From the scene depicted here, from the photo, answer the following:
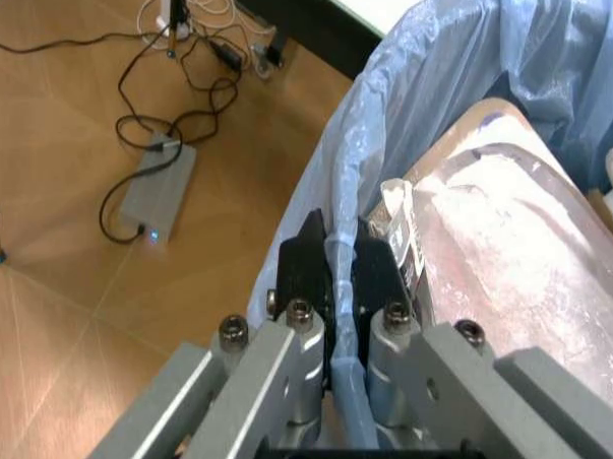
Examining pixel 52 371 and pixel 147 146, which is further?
pixel 147 146

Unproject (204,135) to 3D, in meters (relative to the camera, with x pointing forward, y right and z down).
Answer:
(1.142, -0.353, -0.245)

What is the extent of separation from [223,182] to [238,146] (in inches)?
5.52

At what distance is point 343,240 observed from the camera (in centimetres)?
11.9

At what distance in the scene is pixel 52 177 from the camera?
883 mm

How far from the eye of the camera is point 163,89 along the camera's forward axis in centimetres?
115.6

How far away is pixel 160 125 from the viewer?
1088 mm

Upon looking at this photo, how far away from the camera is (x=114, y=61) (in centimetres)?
112.2

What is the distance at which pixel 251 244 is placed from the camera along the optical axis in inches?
40.92

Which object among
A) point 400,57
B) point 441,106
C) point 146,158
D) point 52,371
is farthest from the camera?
point 146,158

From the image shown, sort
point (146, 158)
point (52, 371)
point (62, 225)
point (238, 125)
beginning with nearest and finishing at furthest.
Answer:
point (52, 371) → point (62, 225) → point (146, 158) → point (238, 125)

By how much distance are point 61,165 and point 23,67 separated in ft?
0.985

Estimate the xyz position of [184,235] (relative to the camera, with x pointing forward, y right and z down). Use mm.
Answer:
(965, -358, 12)

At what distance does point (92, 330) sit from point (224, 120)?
681 mm

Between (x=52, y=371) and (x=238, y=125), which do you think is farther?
(x=238, y=125)

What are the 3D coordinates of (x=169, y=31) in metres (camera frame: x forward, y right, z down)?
(1.173, -0.492, -0.532)

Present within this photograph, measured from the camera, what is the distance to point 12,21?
1.035 meters

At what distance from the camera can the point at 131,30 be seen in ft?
3.964

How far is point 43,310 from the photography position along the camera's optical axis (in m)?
0.752

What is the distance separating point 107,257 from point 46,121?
0.382m

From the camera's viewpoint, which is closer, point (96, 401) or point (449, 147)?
point (449, 147)

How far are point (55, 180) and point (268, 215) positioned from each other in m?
0.605

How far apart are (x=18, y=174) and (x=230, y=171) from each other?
0.568 m
